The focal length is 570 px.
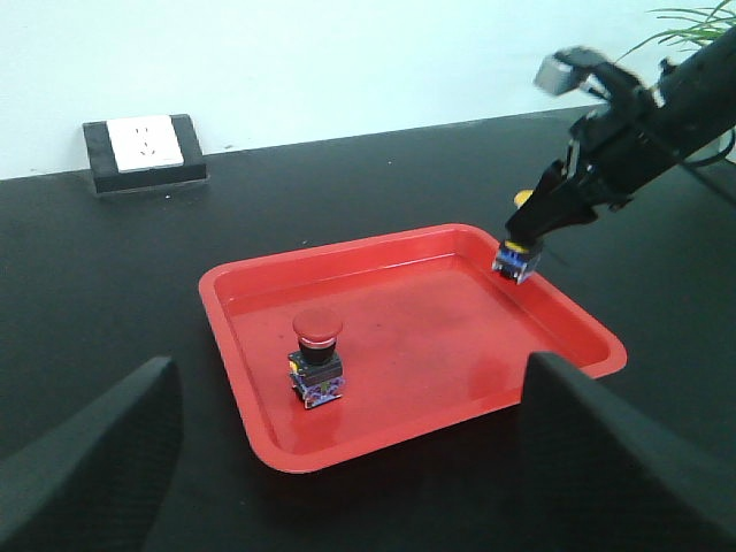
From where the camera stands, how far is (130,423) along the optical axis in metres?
0.093

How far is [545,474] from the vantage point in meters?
0.110

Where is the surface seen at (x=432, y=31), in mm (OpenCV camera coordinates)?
(129, -374, 975)

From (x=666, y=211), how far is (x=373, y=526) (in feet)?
2.129

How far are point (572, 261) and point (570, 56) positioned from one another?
1.043 feet

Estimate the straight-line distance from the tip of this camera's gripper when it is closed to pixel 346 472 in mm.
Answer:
315

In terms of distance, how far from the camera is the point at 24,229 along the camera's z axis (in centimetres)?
67.4

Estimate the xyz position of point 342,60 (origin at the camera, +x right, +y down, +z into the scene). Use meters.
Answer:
(-0.025, -0.308, 0.924)

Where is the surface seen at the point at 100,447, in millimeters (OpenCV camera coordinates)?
(-37, 29, 83)

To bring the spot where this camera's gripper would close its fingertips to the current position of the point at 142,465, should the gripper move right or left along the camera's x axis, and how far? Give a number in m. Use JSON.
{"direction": "left", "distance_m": 0.037}

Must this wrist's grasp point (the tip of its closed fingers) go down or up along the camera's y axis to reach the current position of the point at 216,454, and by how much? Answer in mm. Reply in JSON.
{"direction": "down", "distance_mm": 118}

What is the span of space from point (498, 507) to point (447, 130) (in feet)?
2.517

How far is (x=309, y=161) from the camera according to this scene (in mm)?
890

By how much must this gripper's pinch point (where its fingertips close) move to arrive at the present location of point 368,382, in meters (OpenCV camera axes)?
(0.009, 0.082, 0.361)

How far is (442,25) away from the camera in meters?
0.978

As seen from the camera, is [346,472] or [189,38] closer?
[346,472]

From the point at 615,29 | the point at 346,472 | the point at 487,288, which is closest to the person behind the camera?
the point at 346,472

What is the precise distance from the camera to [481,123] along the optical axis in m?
1.090

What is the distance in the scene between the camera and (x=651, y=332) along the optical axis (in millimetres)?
568

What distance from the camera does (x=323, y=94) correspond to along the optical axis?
939 millimetres

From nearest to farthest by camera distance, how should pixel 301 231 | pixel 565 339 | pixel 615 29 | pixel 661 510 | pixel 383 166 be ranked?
pixel 661 510 → pixel 565 339 → pixel 301 231 → pixel 383 166 → pixel 615 29

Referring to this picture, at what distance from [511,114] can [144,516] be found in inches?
45.31

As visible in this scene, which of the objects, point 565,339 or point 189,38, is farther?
point 189,38

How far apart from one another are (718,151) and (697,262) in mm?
438

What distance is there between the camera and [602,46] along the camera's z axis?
117.4cm

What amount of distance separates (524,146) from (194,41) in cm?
56.8

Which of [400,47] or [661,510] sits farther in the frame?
[400,47]
